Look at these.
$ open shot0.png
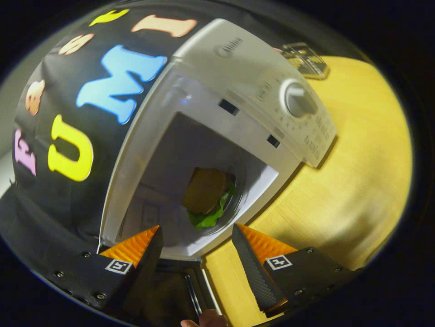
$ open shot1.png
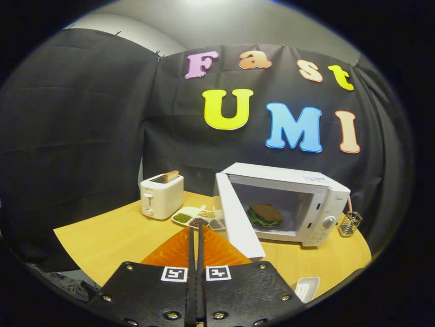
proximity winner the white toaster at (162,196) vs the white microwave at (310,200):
white microwave
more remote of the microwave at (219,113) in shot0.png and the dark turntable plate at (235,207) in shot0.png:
dark turntable plate
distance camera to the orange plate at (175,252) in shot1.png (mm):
86
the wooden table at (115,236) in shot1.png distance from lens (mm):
318
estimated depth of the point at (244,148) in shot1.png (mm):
811
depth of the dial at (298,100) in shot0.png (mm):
117
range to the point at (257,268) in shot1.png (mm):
63
